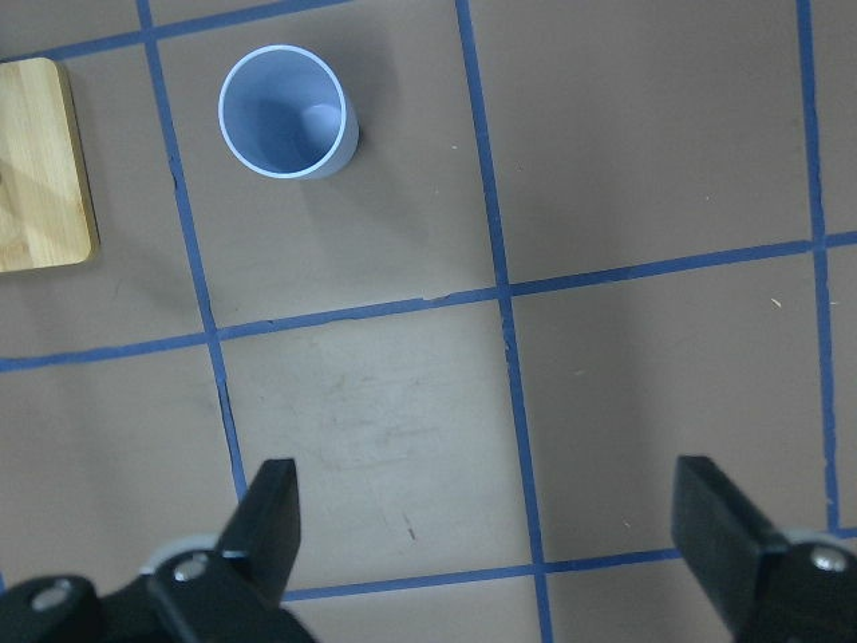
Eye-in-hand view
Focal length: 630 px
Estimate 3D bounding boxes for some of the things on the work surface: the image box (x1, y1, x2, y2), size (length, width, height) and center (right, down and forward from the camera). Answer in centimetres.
1. blue plastic cup: [218, 44, 359, 180], [7.9, 7.6, 9.6], [-8.6, -13.7, 43.4] cm

